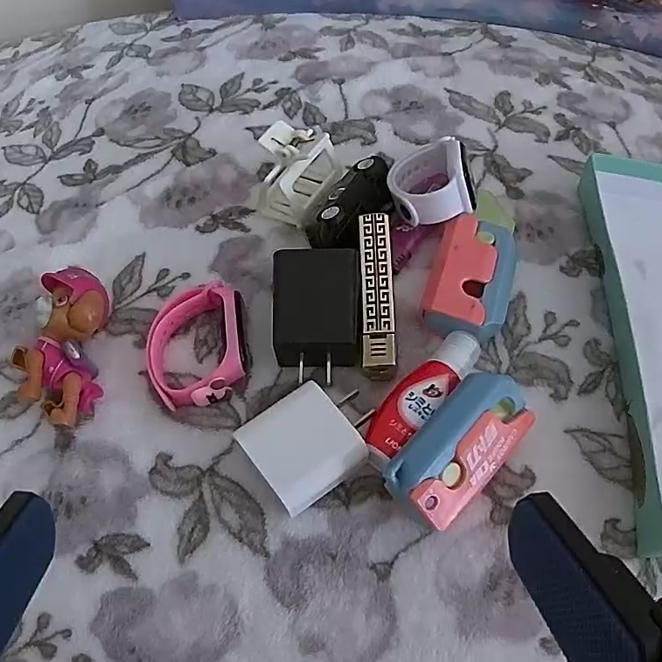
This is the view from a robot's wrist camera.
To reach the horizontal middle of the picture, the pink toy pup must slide right.
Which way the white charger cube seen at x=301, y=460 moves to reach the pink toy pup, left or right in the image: left.
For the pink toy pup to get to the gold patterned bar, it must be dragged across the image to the right.
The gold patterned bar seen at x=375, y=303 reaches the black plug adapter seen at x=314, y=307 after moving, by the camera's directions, 2.9 cm left, 0.2 cm down and 0.1 cm back.
